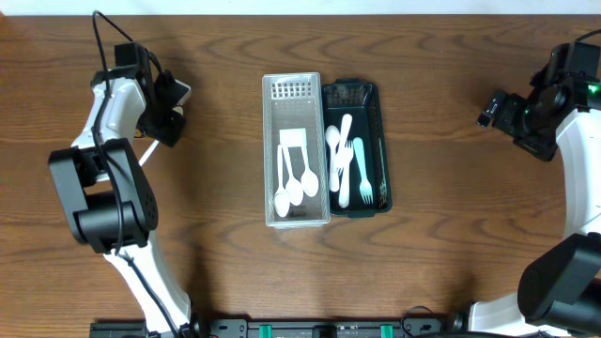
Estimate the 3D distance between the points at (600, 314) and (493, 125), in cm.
34.9
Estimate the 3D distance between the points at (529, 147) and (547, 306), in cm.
34.0
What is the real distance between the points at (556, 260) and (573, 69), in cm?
29.5
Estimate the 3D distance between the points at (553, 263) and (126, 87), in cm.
60.0
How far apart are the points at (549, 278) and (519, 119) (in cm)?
31.9
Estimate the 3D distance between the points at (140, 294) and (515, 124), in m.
0.64
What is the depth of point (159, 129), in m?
0.85
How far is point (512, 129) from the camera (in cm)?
70.9
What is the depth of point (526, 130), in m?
0.67
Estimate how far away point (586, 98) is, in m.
0.52
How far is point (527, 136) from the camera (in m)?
0.69
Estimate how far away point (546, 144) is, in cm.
70.7
